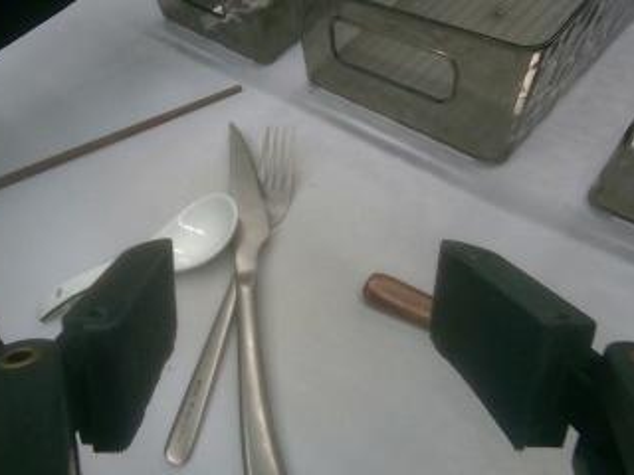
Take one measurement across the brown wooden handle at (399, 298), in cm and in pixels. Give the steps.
Real size ≈ 1.6 cm
Endpoints: (393, 311), (407, 283)
Size in the image = √((407 − 393)² + (311 − 283)²) = 31 px
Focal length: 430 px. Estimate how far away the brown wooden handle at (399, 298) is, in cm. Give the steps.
Distance from the camera = focal length × real size ÷ size in the image = 430 × 1.6 ÷ 31 = 22.2 cm
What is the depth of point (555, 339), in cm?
6.4
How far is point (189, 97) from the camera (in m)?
0.340
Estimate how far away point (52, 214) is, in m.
0.301
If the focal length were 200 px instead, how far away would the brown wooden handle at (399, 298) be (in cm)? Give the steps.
Distance from the camera = focal length × real size ÷ size in the image = 200 × 1.6 ÷ 31 = 10.3 cm
